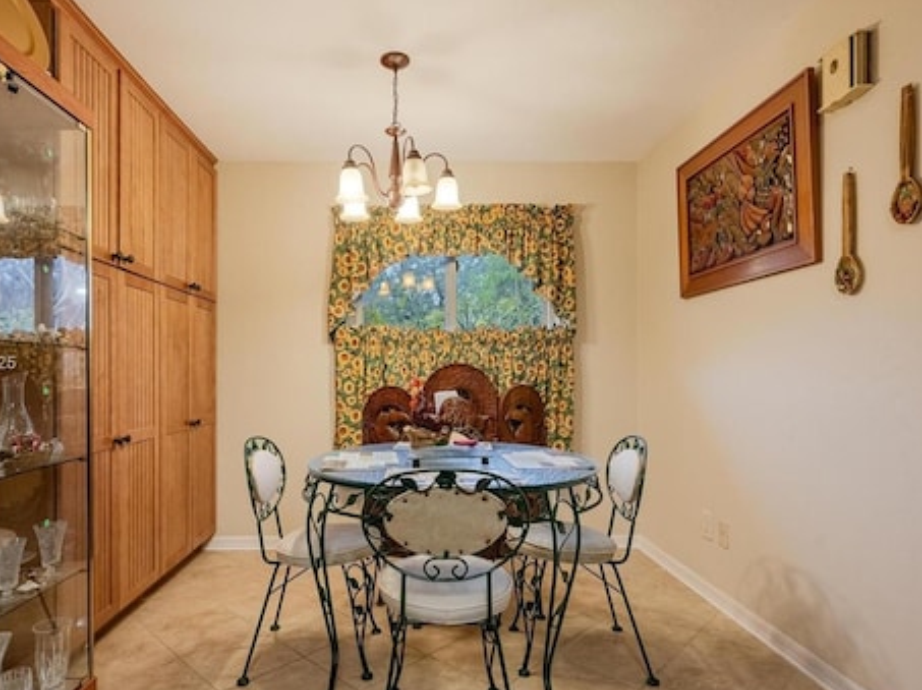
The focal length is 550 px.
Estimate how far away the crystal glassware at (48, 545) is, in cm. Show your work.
Opposite edges: (47, 518), (57, 574)
Physical size ≈ 19.4 cm
Size in the image = √((57 − 47)² + (574 − 518)²) = 57 px
Depth = focal length × physical size ÷ size in the image = 550 × 19.4 ÷ 57 = 187.2 cm
